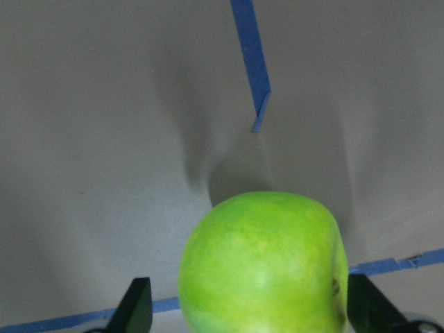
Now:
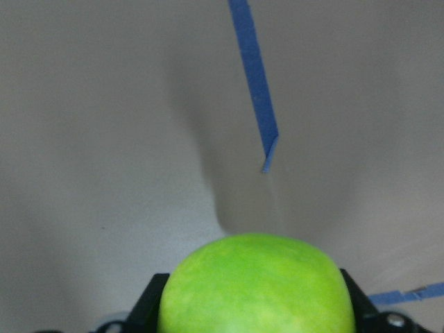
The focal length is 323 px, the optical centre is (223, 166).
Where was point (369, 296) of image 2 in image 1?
[362, 263]
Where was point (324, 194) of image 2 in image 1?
[318, 156]
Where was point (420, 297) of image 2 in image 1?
[416, 264]
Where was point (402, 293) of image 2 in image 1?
[397, 260]
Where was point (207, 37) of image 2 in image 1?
out of view
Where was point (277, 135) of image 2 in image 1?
[268, 91]
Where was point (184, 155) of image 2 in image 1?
[168, 113]
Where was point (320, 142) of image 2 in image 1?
[315, 98]
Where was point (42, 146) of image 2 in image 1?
[13, 102]
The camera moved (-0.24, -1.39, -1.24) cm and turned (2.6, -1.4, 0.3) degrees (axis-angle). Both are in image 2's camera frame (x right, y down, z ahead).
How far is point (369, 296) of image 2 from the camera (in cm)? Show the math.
Match in image 1: (362, 263)
Lens distortion: small
Without the rotation = (362, 263) rotated by (-2.6, 1.4, -0.3) degrees = (374, 280)
Shift in y = 280 - 296 = -16 px
Pixels from centre = 280 - 166 = 114 px
Depth = (focal length * move down - pixels from centre * move ahead) / shift = (323 * (-1.39) - 114 * (-1.24)) / (-16) = (-448.97 - (-141.36)) / (-16) = -307.61 / (-16) = 19.2 cm
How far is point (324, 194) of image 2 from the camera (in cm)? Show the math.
Match in image 1: (318, 156)
Lens distortion: small
Without the rotation = (318, 156) rotated by (-2.6, 1.4, -0.3) degrees = (327, 170)
Shift in y = 170 - 194 = -24 px
Pixels from centre = 170 - 166 = 4 px
Depth = (focal length * move down - pixels from centre * move ahead) / shift = (323 * (-1.39) - 4 * (-1.24)) / (-24) = (-448.97 - (-4.96)) / (-24) = -444.01 / (-24) = 18.5 cm
